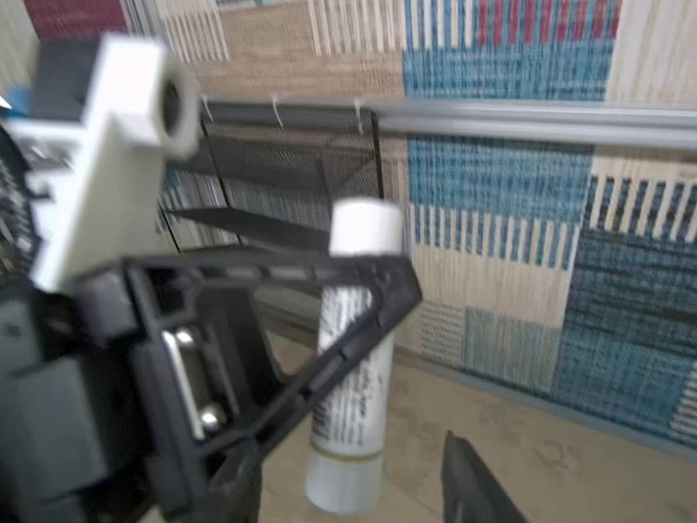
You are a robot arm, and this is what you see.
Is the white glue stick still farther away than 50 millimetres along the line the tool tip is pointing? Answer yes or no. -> no
